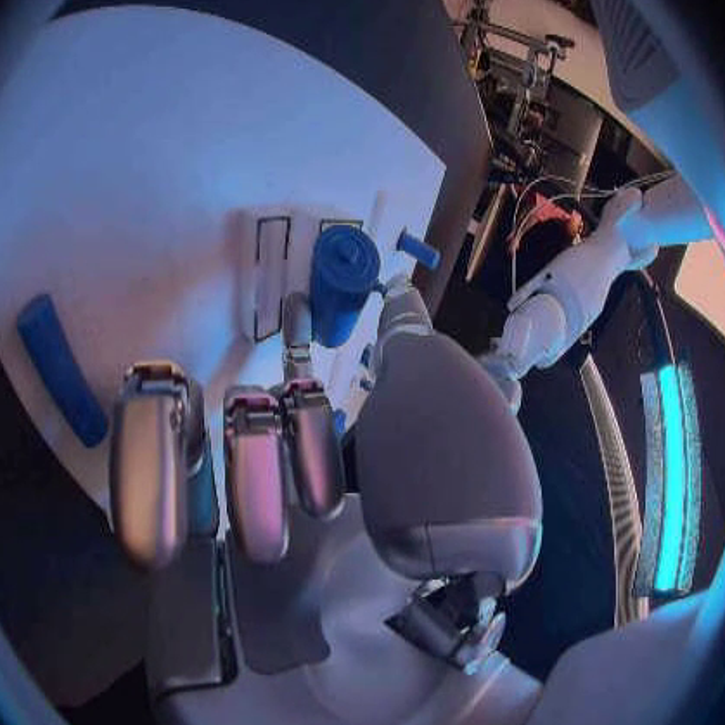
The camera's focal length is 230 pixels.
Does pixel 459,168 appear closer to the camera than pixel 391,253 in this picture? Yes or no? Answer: No
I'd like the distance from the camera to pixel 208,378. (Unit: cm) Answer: 11.3 cm
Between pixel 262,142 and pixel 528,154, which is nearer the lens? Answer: Pixel 262,142
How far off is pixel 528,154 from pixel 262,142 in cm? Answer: 64.2 cm
